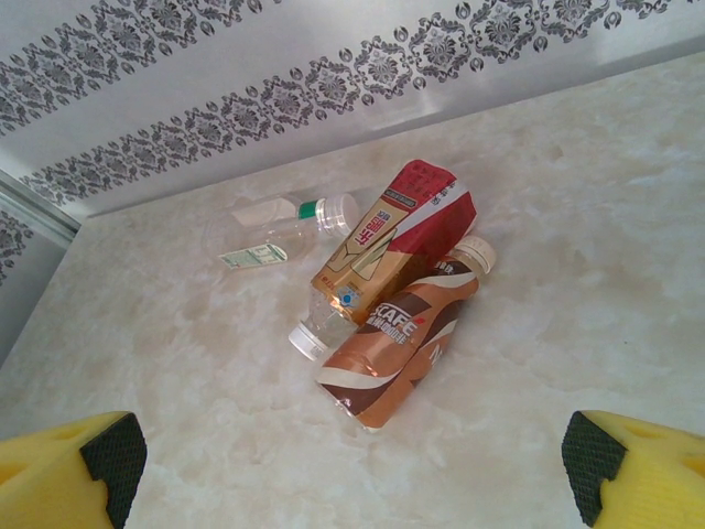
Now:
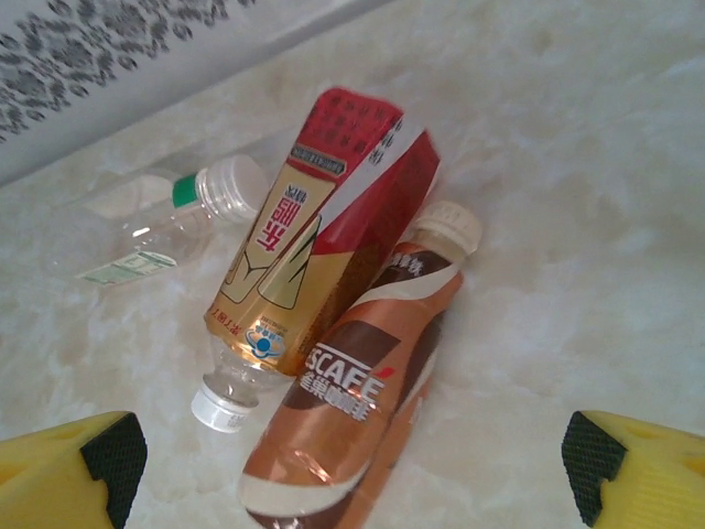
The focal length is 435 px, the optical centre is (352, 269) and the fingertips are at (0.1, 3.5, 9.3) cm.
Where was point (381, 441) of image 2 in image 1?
[409, 360]
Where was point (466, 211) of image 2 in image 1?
[487, 243]
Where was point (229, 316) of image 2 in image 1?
[329, 279]
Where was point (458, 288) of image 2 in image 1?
[475, 291]
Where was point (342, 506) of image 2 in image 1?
[379, 391]
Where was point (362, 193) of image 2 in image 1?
[424, 220]
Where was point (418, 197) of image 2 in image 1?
[457, 234]
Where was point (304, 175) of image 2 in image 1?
[390, 206]
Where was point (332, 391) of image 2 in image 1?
[385, 325]
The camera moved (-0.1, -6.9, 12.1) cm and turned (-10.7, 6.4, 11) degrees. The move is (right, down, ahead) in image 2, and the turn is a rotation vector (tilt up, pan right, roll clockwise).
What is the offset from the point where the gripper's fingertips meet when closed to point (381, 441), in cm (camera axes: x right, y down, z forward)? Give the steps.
Same point in image 1: (409, 360)
Lens distortion: small
Corrected for the turn = (409, 360) rotated by (10.7, -6.4, -11) degrees = (368, 270)
Shift in y = 270 − 441 = -171 px
Pixels from centre = 270 − 269 = 1 px
Depth = (focal length × move down − pixels from centre × move ahead) ÷ shift = (435 × (-6.9) − 1 × 12.1) ÷ (-171) = (-3001.5 − 12.1) ÷ (-171) = -3013.6 ÷ (-171) = 17.6 cm
Right of the camera = (x − centre x) × depth ÷ focal length = (381 − 352) × 17.6 ÷ 435 = 1.2 cm
Down from the camera = (y − centre y) × depth ÷ focal length = (441 − 269) × 17.6 ÷ 435 = 7.0 cm
Offset = (right, down, depth) − fingertips = (1.2, 7.0, 17.6) − (0.1, 3.5, 9.3) = (1.1, 3.5, 8.3) cm
Between the fingers? no
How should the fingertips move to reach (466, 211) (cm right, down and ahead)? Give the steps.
Same point in image 1: (487, 243)
Lens distortion: small
Corrected for the turn = (487, 243) rotated by (10.7, -6.4, -11) degrees = (424, 141)
Shift in y = 141 − 211 = -70 px
Pixels from centre = 141 − 269 = -128 px
Depth = (focal length × move down − pixels from centre × move ahead) ÷ shift = (435 × (-6.9) − (-128) × 12.1) ÷ (-70) = (-3001.5 − (-1548.8)) ÷ (-70) = -1452.7 ÷ (-70) = 20.8 cm
Right of the camera = (x − centre x) × depth ÷ focal length = (466 − 352) × 20.8 ÷ 435 = 5.5 cm
Down from the camera = (y − centre y) × depth ÷ focal length = (211 − 269) × 20.8 ÷ 435 = -2.8 cm
Offset = (right, down, depth) − fingertips = (5.5, -2.8, 20.8) − (0.1, 3.5, 9.3) = (5.4, -6.3, 11.5) cm
Between the fingers? no
